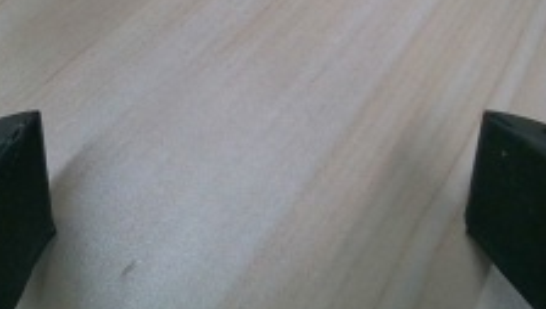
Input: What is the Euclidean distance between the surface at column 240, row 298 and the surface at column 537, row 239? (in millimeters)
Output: Roughly 50 mm
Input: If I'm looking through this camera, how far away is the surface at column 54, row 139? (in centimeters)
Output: Roughly 11.0 cm
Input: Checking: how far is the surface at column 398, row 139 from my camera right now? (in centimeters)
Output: Roughly 11.8 cm
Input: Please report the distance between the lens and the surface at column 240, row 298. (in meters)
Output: Roughly 0.101 m
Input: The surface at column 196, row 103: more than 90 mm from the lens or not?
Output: Yes
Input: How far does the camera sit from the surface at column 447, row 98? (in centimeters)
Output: Roughly 12.3 cm
